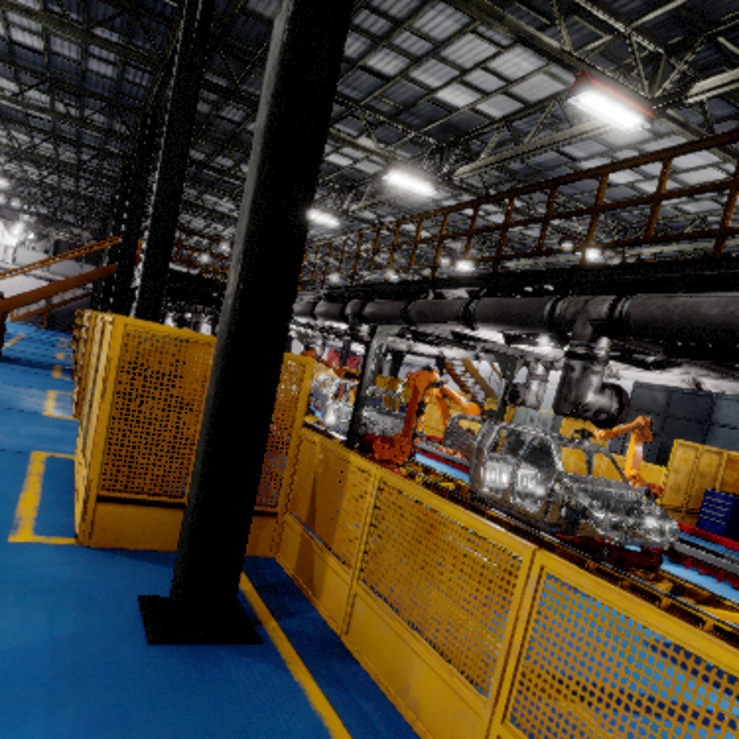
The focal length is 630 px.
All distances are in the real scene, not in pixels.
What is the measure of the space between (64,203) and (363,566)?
161 ft

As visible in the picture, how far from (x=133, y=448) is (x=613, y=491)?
736cm

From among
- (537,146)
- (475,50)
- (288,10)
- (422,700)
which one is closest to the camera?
(422,700)

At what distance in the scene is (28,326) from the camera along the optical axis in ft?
174

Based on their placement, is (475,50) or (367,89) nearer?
(475,50)

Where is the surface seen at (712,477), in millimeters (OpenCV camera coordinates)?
(8949, 2910, 15895)

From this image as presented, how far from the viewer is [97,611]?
4.71 meters

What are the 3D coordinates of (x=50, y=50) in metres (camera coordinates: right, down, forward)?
(-9.00, -8.80, 19.57)

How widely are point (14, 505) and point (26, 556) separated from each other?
62.9 inches

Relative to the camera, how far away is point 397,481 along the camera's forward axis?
15.6ft

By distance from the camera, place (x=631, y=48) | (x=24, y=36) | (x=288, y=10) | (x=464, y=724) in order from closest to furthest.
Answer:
(x=464, y=724) → (x=288, y=10) → (x=631, y=48) → (x=24, y=36)

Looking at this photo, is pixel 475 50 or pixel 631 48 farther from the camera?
pixel 475 50

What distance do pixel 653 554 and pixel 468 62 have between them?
11.0 metres

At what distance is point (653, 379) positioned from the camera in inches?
480

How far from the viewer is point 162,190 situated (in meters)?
11.7

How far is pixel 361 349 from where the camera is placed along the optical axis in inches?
2185

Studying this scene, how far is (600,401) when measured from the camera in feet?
24.6

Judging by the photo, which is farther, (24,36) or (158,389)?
(24,36)

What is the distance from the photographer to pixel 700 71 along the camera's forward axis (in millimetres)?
12633

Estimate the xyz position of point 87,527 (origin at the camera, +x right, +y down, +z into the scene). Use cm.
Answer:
(-273, 157, 606)

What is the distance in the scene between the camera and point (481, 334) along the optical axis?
12781 millimetres

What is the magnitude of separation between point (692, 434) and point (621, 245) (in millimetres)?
19349

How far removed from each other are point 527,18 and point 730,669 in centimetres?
1280
